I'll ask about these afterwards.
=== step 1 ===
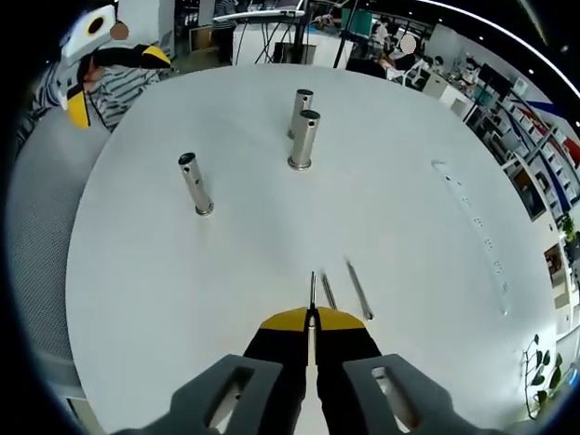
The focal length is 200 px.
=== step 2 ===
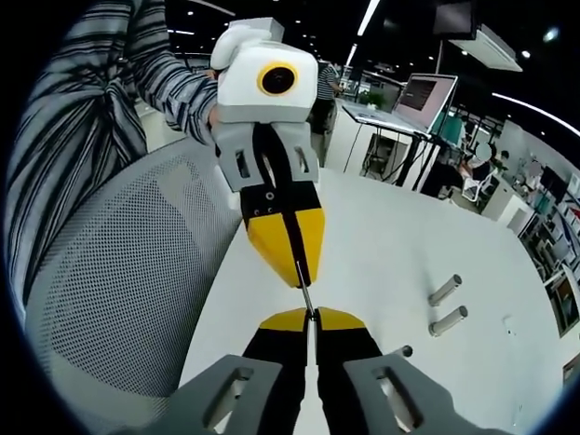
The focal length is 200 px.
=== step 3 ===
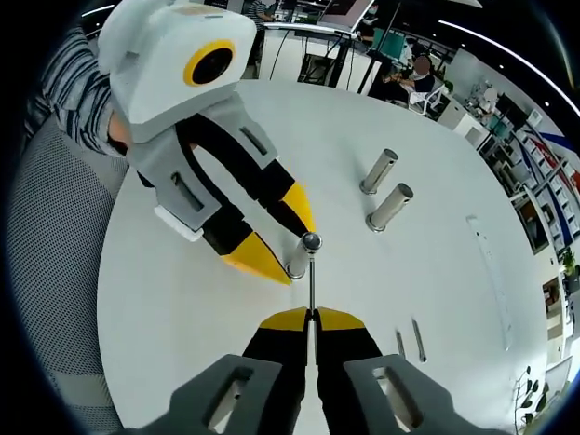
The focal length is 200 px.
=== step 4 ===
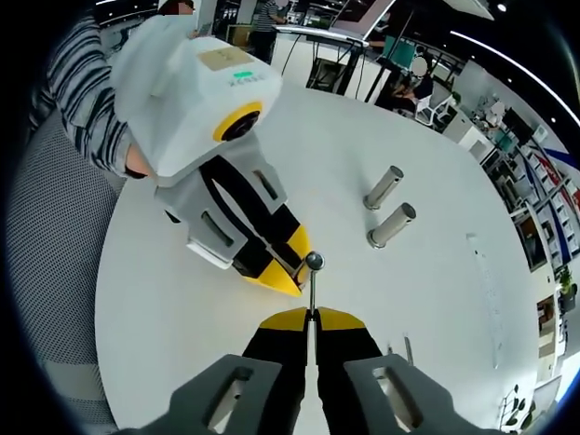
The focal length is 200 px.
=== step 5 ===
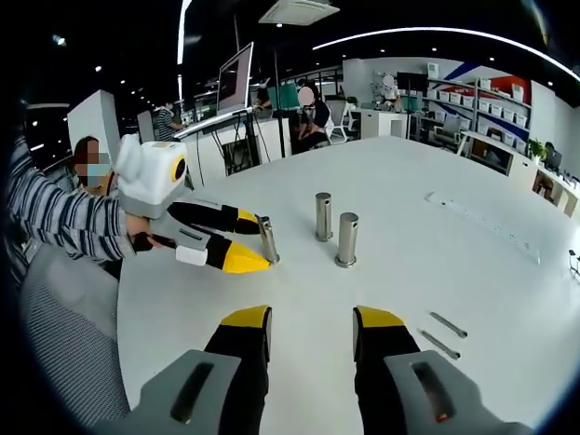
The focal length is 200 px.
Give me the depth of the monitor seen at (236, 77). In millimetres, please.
563 mm
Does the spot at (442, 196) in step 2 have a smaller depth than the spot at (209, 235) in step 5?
no
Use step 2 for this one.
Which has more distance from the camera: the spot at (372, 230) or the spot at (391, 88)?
the spot at (391, 88)
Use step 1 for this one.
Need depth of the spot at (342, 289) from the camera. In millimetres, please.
153 mm
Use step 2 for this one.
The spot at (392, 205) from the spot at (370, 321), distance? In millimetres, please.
314 mm
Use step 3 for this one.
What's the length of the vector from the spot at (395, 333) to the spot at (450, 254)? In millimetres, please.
156 mm
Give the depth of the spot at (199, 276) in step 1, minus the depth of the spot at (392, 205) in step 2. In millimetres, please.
-292 mm
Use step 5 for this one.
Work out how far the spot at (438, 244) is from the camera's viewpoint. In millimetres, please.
225 mm
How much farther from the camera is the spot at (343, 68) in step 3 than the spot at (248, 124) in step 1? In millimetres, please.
1189 mm
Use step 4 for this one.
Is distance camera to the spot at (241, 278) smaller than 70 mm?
no
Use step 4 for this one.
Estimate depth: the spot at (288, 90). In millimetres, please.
405 mm
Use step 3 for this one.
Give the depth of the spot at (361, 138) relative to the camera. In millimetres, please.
321 mm
